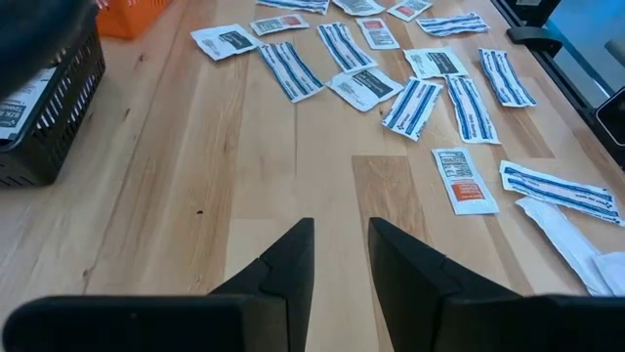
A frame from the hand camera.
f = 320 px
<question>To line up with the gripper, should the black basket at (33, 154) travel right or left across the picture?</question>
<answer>Right.</answer>
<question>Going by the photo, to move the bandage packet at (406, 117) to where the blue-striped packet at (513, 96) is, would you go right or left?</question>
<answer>Right.</answer>
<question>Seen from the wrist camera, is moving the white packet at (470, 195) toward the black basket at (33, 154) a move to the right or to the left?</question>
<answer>Left.</answer>
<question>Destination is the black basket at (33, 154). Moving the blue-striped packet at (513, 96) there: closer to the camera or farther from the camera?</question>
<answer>Closer.</answer>
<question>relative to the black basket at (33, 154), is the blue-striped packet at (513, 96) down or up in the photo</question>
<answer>Up.</answer>
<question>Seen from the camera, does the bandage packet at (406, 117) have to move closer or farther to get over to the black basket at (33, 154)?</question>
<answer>Closer.</answer>
